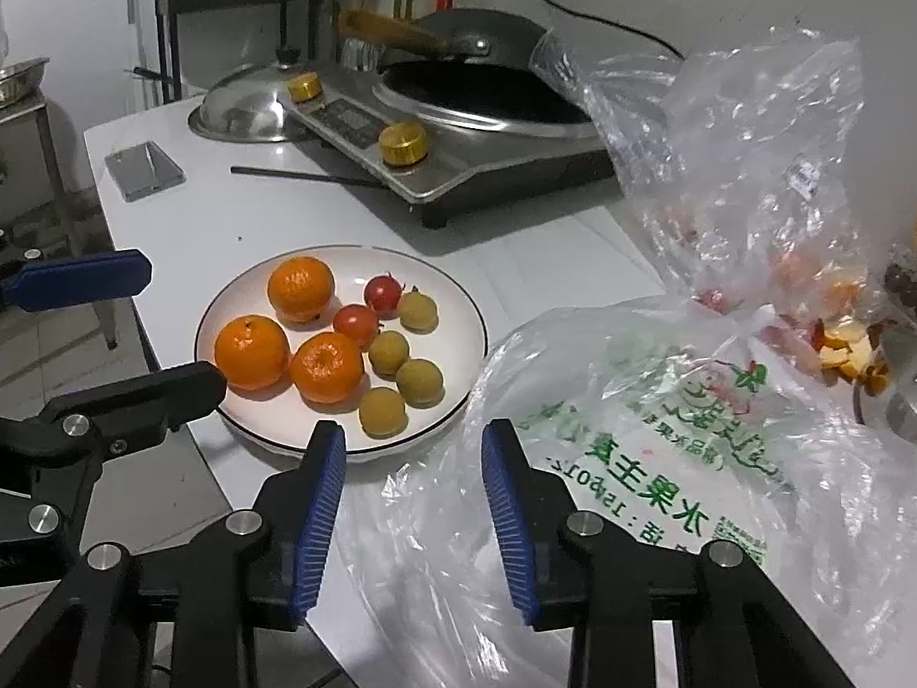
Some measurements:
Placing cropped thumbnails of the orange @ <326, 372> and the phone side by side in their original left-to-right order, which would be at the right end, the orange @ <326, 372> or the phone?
the orange
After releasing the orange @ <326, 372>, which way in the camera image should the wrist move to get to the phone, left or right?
left
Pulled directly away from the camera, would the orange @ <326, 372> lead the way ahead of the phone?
no
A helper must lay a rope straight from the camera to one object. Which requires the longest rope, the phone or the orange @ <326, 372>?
the phone
